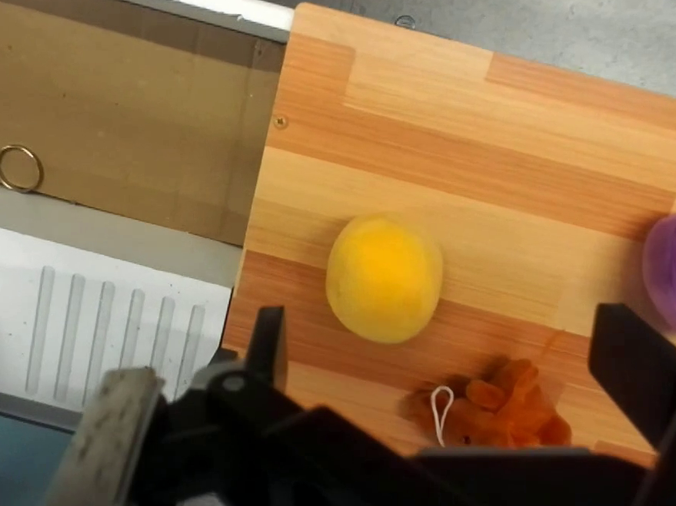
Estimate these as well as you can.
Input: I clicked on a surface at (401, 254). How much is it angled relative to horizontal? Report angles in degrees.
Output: 20 deg
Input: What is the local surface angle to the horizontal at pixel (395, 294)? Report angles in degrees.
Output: 5 deg
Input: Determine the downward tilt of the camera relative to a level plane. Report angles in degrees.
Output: 78 deg
